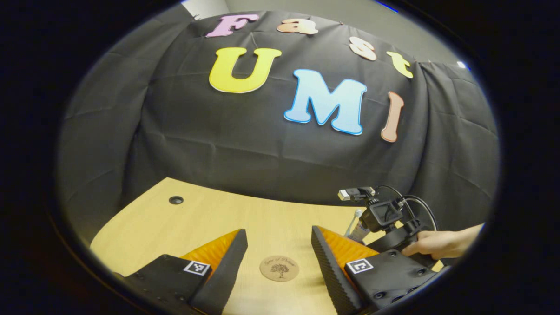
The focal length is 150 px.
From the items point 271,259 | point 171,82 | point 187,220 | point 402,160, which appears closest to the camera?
point 271,259

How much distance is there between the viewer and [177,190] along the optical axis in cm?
52.6

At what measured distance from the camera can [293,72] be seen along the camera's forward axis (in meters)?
0.647

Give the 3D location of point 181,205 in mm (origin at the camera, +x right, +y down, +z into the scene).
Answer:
(-368, 200, 440)

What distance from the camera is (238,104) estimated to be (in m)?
0.667

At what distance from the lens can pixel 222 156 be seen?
2.357 ft

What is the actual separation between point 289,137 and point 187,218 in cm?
58.9

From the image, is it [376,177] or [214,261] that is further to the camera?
[376,177]

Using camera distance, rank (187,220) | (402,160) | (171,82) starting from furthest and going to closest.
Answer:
(402,160), (171,82), (187,220)

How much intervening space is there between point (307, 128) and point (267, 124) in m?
0.196

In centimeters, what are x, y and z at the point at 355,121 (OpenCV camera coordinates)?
(40.6, -22.0, 70.8)

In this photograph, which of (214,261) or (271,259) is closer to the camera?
(214,261)

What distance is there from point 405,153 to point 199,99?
4.354 feet

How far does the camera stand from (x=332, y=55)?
62.2 centimetres

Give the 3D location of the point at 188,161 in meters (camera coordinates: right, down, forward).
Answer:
(-0.503, 0.020, 0.709)

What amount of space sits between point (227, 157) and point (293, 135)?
1.144ft

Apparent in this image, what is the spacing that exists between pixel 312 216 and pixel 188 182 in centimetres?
70.6

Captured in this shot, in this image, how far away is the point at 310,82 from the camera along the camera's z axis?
2.169 ft

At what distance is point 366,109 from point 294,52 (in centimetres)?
53.5

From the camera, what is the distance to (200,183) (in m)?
0.744

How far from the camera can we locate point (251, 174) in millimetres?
746

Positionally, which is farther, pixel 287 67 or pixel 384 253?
pixel 287 67

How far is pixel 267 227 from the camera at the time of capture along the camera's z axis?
466 mm
